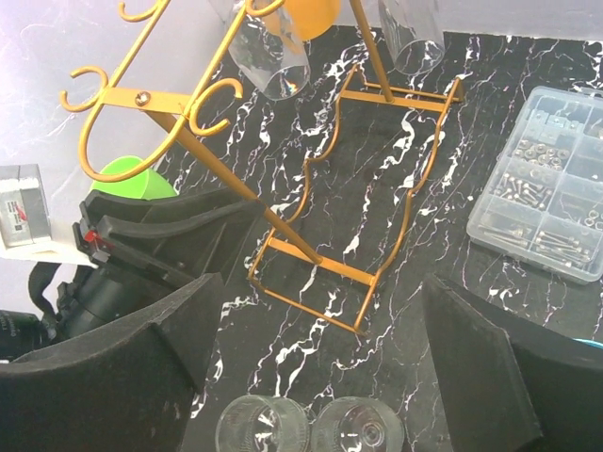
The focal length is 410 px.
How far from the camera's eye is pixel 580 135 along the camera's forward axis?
42.5 centimetres

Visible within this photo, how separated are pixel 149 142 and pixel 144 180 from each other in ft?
0.981

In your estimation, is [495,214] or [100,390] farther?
[495,214]

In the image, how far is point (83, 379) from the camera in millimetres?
67

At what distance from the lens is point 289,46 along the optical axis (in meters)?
0.401

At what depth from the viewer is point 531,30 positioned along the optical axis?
0.535 metres

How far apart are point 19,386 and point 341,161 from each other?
1.780 ft

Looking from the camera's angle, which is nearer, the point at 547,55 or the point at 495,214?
the point at 495,214

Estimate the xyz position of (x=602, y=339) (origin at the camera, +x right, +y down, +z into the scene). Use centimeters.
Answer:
(29.8, 11.2, 38.1)

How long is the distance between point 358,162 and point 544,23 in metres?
0.304

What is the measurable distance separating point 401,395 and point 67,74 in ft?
2.068

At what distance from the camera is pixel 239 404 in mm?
387

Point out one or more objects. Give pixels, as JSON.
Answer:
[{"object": "clear parts box", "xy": [567, 179]}]

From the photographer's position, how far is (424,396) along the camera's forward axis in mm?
423

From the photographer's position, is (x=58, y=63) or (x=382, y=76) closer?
(x=382, y=76)

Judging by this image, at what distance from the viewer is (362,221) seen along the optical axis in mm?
528

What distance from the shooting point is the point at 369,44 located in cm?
44.5

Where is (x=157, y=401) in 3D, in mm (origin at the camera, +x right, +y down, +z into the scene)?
(-33, 40, 94)
